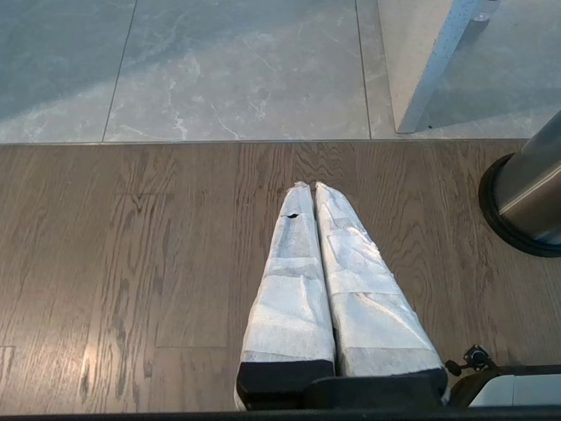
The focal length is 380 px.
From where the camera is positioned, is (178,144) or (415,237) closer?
(415,237)

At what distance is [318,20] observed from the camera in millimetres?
1021

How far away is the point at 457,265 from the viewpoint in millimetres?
734

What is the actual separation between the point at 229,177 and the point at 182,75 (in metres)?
0.320

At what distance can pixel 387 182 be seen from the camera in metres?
0.811

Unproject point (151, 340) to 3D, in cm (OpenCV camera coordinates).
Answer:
(-23.7, 23.8, 68.7)

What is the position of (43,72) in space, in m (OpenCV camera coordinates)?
(-0.600, -0.350, 0.956)

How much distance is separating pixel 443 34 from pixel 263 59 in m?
0.477

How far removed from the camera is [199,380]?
2.166ft

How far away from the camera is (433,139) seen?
0.854 meters

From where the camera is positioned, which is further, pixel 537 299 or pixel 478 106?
pixel 478 106

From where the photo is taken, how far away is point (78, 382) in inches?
26.03

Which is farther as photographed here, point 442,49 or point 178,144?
point 178,144

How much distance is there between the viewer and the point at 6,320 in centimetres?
70.4

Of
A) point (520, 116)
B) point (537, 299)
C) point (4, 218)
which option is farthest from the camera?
point (520, 116)

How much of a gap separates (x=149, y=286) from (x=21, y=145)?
1.547 feet

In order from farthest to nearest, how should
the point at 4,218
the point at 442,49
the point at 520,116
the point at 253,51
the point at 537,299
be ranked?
1. the point at 253,51
2. the point at 520,116
3. the point at 4,218
4. the point at 537,299
5. the point at 442,49

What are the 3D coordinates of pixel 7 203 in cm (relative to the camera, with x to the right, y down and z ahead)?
(-58.3, -1.4, 80.2)

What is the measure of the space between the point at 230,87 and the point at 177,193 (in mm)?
305

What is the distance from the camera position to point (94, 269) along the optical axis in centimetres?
74.0

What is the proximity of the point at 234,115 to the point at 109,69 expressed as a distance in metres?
0.357

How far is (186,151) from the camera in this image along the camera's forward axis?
850 mm

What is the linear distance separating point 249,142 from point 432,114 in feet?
1.401
